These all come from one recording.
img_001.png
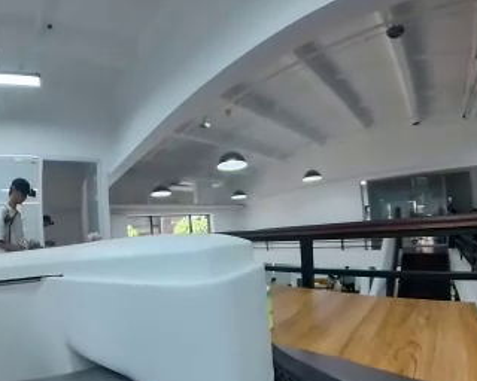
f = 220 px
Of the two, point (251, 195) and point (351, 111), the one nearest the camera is point (351, 111).
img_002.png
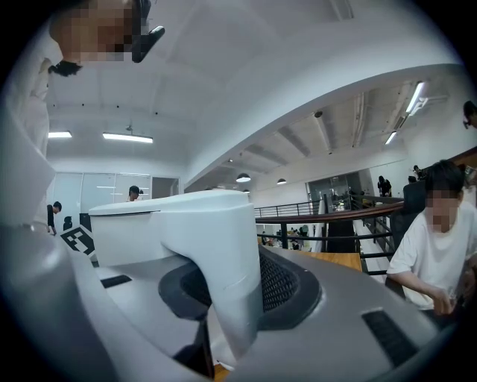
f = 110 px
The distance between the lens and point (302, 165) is 5.48 m.
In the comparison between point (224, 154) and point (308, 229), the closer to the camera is point (224, 154).
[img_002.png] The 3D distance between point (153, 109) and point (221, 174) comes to 4.06 m.
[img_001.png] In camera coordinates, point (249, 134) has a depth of 5.59 m.
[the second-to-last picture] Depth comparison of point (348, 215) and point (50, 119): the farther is point (348, 215).
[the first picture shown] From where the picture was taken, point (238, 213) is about 6.64 m away.
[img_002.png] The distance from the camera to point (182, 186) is 3.67 m.
